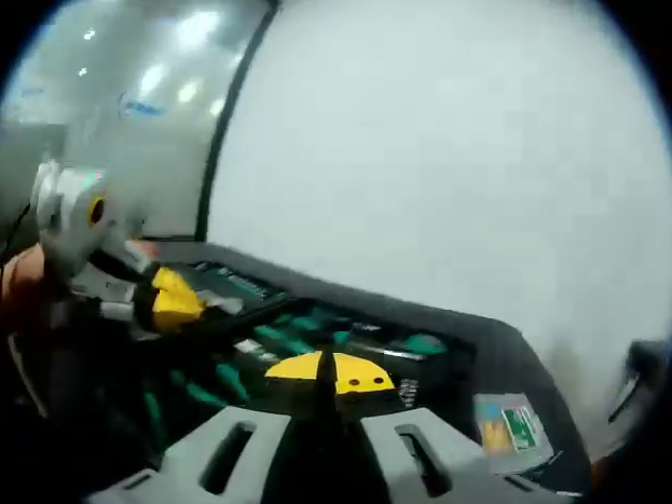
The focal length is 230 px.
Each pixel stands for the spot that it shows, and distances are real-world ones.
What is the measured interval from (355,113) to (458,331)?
62.4 cm

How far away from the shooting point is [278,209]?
71.1cm

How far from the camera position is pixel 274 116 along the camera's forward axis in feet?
2.286

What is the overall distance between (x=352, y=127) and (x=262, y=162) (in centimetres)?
33.3

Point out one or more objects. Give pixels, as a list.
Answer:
- label (510, 426)

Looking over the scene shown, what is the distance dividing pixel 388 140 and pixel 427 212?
0.221 meters

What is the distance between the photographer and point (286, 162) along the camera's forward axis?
688 millimetres

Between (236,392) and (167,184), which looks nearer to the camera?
(236,392)

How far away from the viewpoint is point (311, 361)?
94mm

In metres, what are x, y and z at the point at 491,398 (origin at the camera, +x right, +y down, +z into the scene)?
(0.168, 0.158, 0.164)

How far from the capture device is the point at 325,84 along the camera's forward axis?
61.5 centimetres

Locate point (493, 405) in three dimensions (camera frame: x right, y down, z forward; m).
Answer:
(0.164, 0.158, 0.153)

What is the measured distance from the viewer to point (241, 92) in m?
0.761

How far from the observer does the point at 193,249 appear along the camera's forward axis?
27.56 inches

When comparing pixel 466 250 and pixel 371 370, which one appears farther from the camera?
pixel 466 250

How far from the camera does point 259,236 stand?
2.457 ft

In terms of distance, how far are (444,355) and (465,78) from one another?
712mm

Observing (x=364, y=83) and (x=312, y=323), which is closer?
(x=312, y=323)
